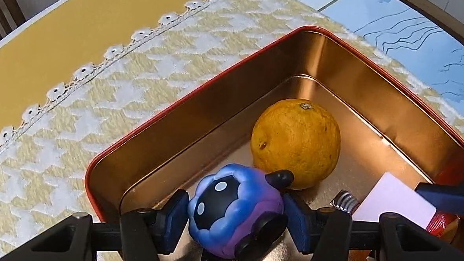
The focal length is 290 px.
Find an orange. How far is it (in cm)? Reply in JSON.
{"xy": [296, 135], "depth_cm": 14.9}
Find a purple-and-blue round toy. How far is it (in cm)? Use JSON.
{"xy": [237, 217], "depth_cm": 12.3}
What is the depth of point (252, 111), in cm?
21.9
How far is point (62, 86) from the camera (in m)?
0.253
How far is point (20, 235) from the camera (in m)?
0.176
